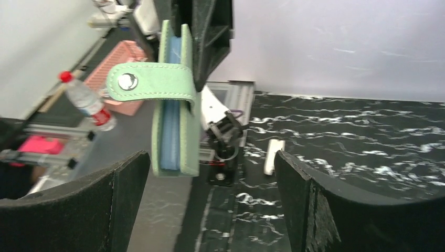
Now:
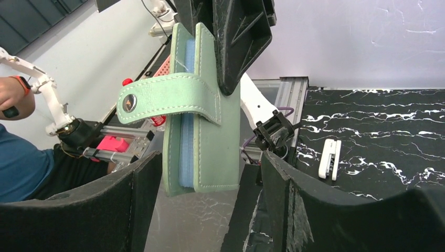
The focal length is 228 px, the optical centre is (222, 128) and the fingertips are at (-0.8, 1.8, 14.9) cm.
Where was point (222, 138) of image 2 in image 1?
[194, 129]
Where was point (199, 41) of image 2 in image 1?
[185, 40]
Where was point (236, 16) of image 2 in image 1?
[209, 25]
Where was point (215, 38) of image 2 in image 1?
[193, 40]
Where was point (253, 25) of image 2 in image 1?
[220, 35]
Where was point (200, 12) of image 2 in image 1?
[176, 14]
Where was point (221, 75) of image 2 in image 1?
[196, 74]
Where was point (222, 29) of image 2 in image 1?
[200, 34]
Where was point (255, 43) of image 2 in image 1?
[218, 51]
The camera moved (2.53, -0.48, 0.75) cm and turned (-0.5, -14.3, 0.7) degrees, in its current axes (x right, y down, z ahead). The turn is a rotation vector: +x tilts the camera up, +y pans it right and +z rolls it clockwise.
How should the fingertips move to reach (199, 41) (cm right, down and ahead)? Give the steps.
Match in image 1: (185, 40)
Lens distortion: small
With the camera's turn undone = (185, 40) rotated by (0.5, 14.3, -0.7) degrees = (241, 39)
Disparity in x = 241 - 199 = 42 px
Pixels from centre = 241 - 222 = 19 px
Depth = (focal length * move right - pixels from centre * move ahead) / disparity = (228 * 2.53 - 19 * 0.75) / 42 = (576.84 - 14.25) / 42 = 562.59 / 42 = 13.4 cm
Right of the camera = (x - centre x) * depth / focal length = (199 - 222) * 13.4 / 228 = -1.4 cm
Down from the camera = (y - centre y) * depth / focal length = (41 - 128) * 13.4 / 228 = -5.1 cm
From the fingertips = (right, down, depth) - fingertips = (-1.4, -5.1, 13.4) - (-0.8, 1.8, 14.9) = (-0.6, -6.9, -1.5) cm
Between the fingers? no
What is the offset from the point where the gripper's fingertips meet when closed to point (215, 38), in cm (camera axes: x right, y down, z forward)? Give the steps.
Match in image 1: (193, 40)
Lens distortion: small
With the camera's turn undone = (193, 40) rotated by (0.5, 14.3, -0.7) degrees = (249, 38)
Disparity in x = 249 - 215 = 34 px
Pixels from centre = 249 - 222 = 27 px
Depth = (focal length * move right - pixels from centre * move ahead) / disparity = (228 * 2.53 - 27 * 0.75) / 34 = (576.84 - 20.25) / 34 = 556.59 / 34 = 16.4 cm
Right of the camera = (x - centre x) * depth / focal length = (215 - 222) * 16.4 / 228 = -0.5 cm
Down from the camera = (y - centre y) * depth / focal length = (38 - 128) * 16.4 / 228 = -6.5 cm
From the fingertips = (right, down, depth) - fingertips = (-0.5, -6.5, 16.4) - (-0.8, 1.8, 14.9) = (0.3, -8.3, 1.5) cm
Between the fingers? no
